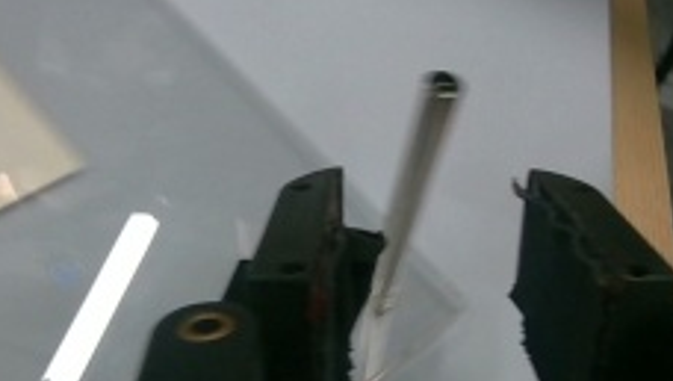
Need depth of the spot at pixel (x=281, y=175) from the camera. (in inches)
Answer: 7.1
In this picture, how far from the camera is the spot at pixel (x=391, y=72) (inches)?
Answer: 8.4
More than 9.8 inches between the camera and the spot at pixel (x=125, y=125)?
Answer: No
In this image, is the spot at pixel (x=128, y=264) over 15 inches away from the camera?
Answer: No
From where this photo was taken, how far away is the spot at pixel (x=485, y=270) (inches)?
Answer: 6.6
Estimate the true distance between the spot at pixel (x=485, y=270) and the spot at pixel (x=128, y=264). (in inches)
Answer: 3.6
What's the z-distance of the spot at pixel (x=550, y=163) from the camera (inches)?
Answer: 7.7
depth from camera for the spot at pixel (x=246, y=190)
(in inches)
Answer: 6.9
